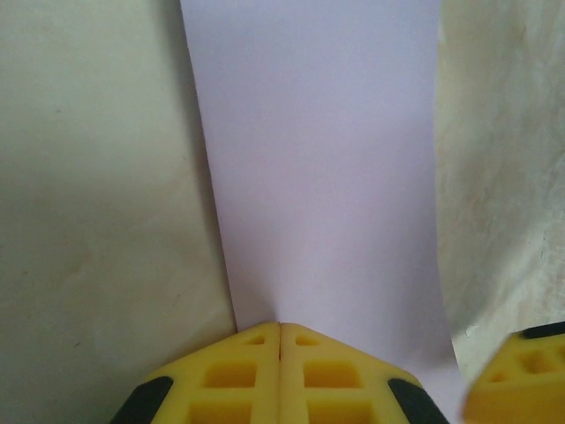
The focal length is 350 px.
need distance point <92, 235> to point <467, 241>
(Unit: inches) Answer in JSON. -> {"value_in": 6.4}
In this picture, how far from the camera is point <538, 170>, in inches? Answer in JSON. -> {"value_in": 8.6}
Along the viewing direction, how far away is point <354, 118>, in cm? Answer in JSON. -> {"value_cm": 10.4}
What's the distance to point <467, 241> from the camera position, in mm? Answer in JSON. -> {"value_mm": 165}
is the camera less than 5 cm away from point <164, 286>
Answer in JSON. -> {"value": false}
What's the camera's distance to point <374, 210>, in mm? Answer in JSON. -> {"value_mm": 116}
